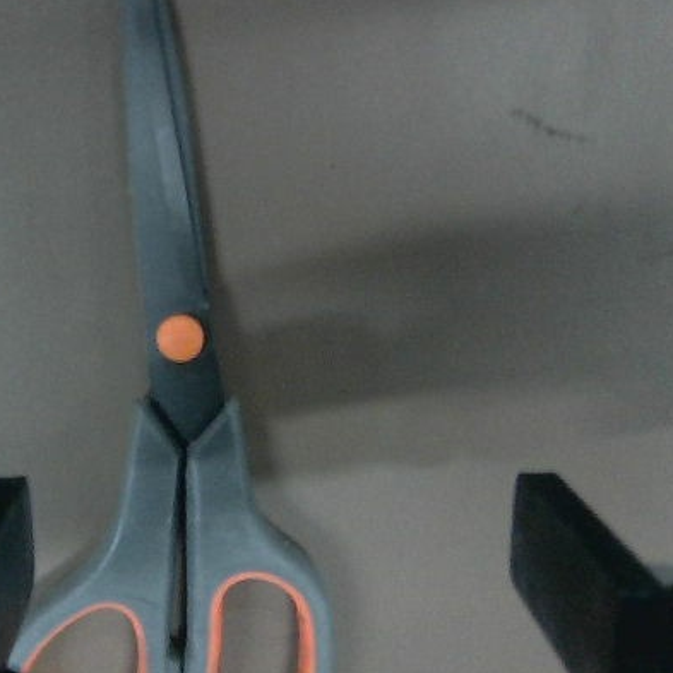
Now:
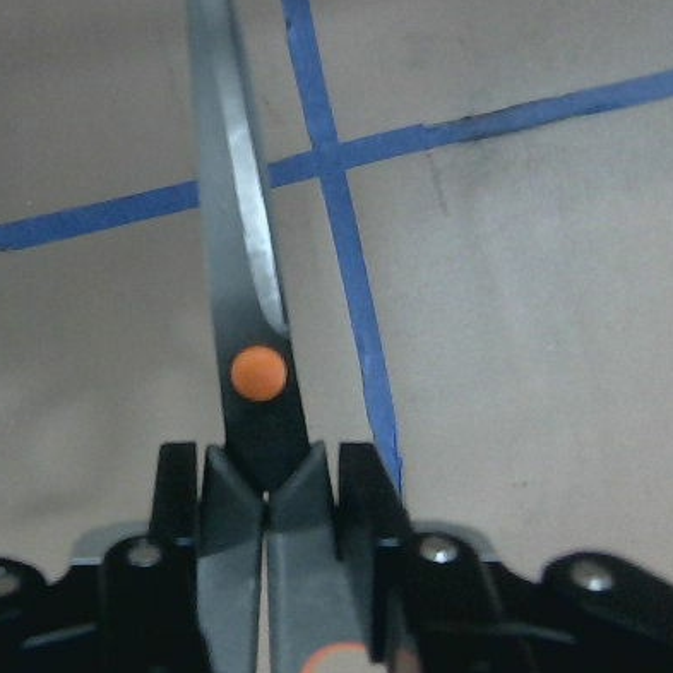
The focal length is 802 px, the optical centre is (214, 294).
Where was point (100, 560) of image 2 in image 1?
on the gripper
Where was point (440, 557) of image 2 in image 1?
on the gripper
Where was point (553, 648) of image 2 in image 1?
on the gripper
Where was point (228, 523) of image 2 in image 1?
moved
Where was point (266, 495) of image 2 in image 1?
moved
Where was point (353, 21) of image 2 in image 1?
out of view
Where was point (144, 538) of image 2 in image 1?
on the gripper
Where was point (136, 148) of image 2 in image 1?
out of view
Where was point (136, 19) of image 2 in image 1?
out of view
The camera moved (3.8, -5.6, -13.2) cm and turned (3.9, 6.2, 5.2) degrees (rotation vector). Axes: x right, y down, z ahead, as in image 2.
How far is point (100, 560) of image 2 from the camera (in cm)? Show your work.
Match in image 1: it moves with the camera, so can't triangulate
Depth ~ 11.0 cm
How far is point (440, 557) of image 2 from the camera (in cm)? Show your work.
Match in image 1: it moves with the camera, so can't triangulate
Depth ~ 10.7 cm
